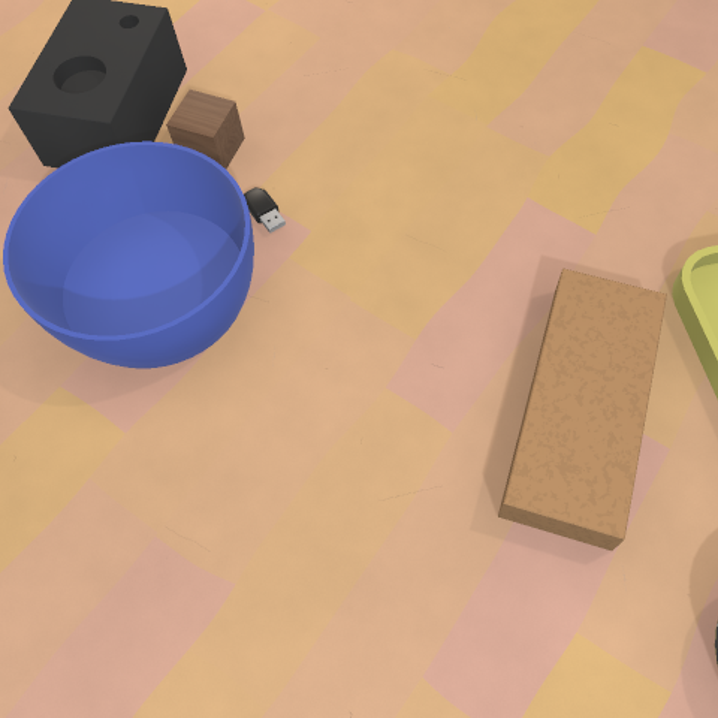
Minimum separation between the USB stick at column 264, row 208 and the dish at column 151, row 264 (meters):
0.016m
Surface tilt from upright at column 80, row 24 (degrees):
90°
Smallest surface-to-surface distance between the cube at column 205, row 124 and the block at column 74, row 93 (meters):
0.023m
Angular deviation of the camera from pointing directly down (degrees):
27°
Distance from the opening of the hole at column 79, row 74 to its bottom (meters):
0.012m
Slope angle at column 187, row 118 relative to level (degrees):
0°
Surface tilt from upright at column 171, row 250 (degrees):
90°
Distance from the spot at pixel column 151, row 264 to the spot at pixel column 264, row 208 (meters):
0.078m
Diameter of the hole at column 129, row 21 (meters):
0.013m
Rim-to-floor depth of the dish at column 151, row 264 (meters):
0.050m
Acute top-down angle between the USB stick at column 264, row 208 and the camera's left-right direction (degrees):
56°
